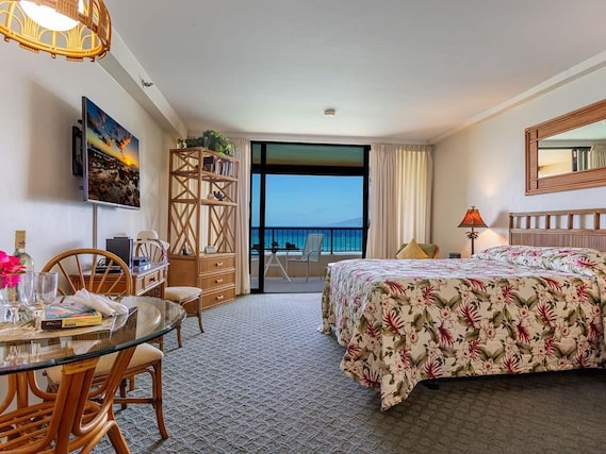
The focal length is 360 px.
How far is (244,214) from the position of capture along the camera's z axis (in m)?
5.59

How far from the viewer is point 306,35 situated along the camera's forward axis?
271 centimetres

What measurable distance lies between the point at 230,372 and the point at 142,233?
1.69 m

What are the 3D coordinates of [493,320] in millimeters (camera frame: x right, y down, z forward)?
(1226, 603, 2323)

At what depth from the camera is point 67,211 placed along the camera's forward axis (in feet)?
8.24

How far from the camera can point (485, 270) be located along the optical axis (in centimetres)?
279

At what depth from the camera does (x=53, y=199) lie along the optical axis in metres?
2.33

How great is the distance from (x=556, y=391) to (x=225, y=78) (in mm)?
3686

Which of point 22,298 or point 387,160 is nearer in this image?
point 22,298

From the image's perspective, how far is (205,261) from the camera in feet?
14.8

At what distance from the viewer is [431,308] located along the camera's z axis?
2248 millimetres

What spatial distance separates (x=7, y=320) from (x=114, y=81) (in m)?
2.63

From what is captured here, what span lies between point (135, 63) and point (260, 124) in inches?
83.7

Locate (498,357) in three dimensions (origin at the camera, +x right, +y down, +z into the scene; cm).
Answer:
(127, 85, 234)

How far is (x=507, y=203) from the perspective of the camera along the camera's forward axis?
419 cm

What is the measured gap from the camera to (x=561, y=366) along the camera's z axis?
2.42 m

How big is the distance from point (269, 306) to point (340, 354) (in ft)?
6.38

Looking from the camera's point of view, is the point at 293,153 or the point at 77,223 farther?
the point at 293,153

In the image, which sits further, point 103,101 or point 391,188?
point 391,188

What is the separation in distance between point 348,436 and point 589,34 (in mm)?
3181

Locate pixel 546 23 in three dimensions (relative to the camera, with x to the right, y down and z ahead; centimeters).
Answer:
(169, -141, 249)

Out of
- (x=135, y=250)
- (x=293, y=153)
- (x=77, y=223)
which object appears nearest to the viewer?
(x=77, y=223)

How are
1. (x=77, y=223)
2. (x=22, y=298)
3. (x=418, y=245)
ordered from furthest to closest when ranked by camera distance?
1. (x=418, y=245)
2. (x=77, y=223)
3. (x=22, y=298)
